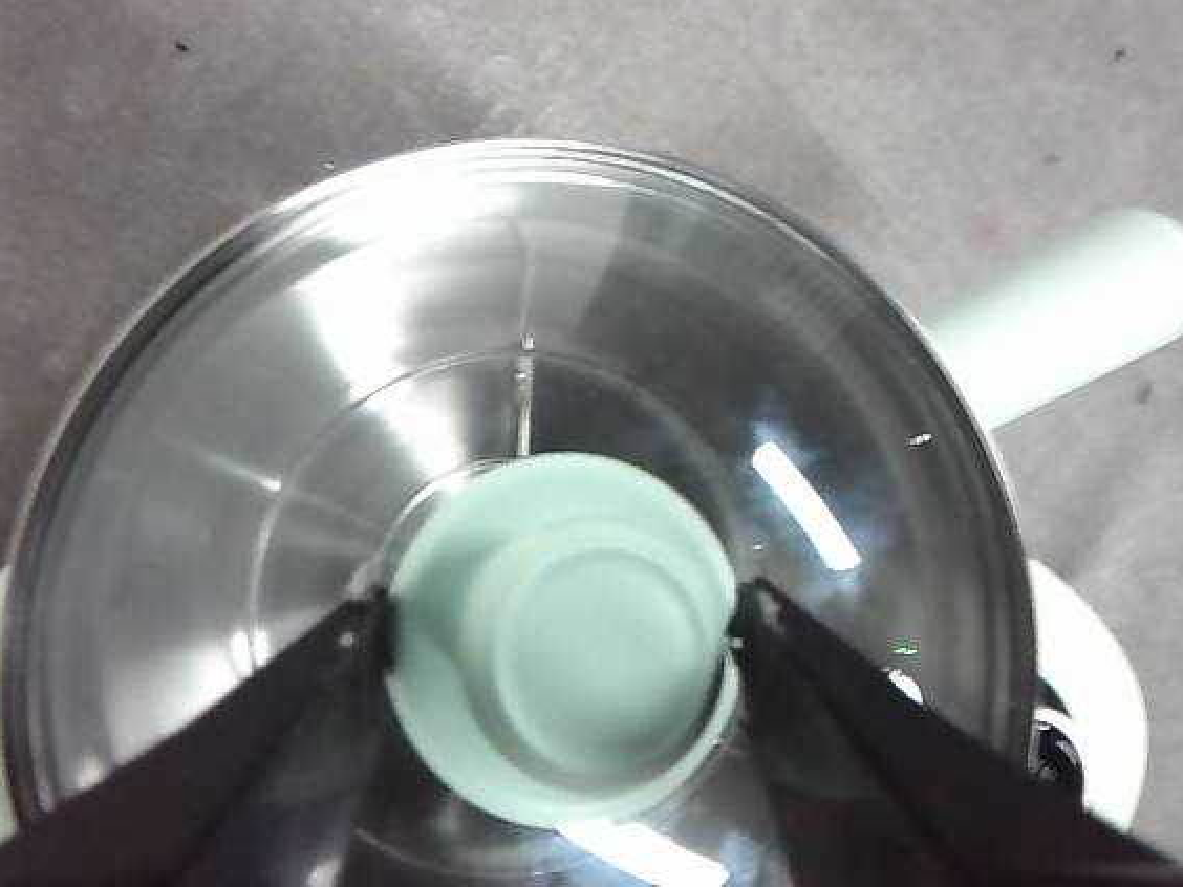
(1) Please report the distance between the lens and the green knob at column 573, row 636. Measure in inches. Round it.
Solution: The camera is separated from the green knob at column 573, row 636 by 4 inches.
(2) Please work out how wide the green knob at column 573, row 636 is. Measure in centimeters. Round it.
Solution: Width-wise, the green knob at column 573, row 636 comes in at 4 centimeters.
